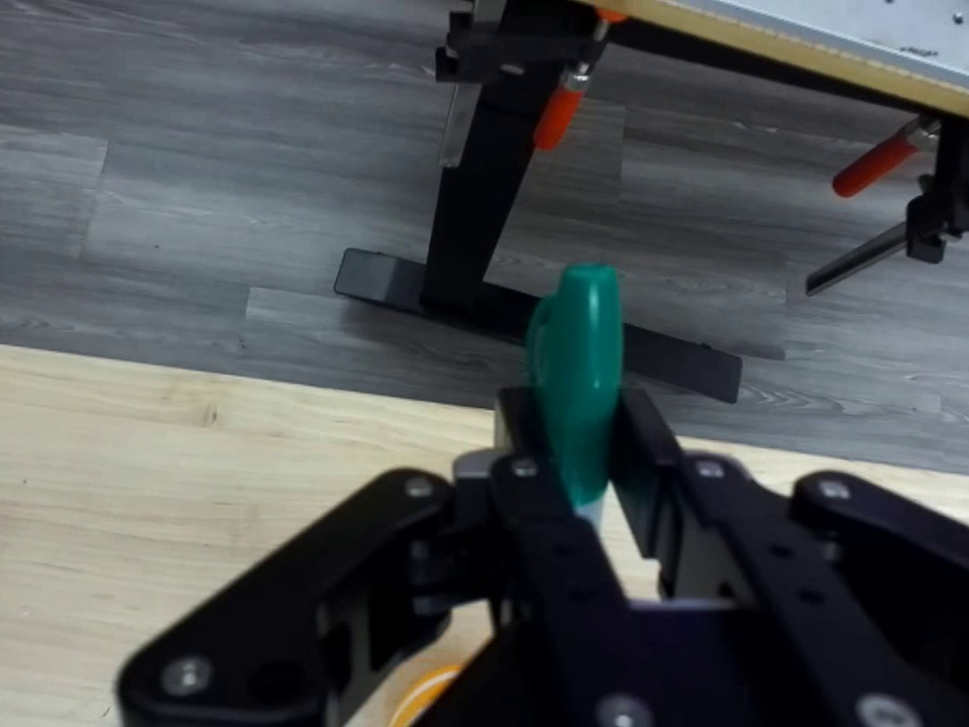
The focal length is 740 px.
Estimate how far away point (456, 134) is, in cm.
56.2
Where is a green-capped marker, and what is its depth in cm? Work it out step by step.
Pixel: (573, 334)
Edges: (536, 393), (619, 393)
Size in the image = 619 - 536 = 83 px
True size ≈ 1.8 cm
Distance from the camera = focal length * true size / size in the image = 740 * 1.8 / 83 = 16.0 cm
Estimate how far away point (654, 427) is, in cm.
14.6
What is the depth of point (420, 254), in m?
1.285
